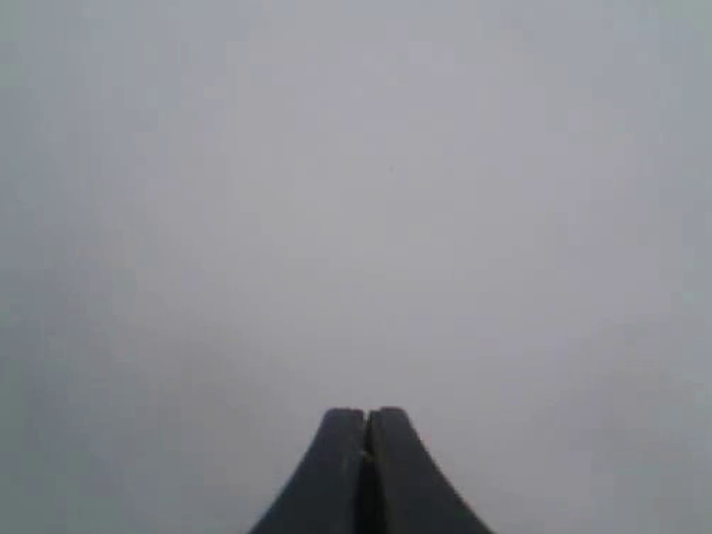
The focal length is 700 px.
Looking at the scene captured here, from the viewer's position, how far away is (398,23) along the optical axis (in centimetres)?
60.7

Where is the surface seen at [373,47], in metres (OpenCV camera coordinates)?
(0.016, -0.191, 0.612)

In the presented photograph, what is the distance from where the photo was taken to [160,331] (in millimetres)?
630

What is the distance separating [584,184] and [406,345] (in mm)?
213

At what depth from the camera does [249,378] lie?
2.047ft

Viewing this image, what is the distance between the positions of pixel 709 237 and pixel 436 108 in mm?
254

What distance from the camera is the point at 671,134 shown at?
1.924 ft

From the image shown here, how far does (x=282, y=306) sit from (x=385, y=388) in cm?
12.8

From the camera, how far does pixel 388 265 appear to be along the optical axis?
2.100 ft

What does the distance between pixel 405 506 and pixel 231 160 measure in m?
0.557

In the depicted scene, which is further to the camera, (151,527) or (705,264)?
(151,527)

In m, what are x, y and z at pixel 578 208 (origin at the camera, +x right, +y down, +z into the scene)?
(0.194, -0.051, 0.610)

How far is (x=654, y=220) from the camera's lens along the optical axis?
23.58 inches

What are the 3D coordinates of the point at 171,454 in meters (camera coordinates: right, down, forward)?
(-0.167, 0.170, 0.640)

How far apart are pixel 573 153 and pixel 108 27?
413 millimetres

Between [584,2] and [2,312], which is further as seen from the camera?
[2,312]

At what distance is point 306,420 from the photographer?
62.3 cm

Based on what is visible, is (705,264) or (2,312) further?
(2,312)

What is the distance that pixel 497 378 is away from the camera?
0.642 meters

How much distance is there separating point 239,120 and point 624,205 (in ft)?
1.116

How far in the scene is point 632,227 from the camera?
23.76 inches
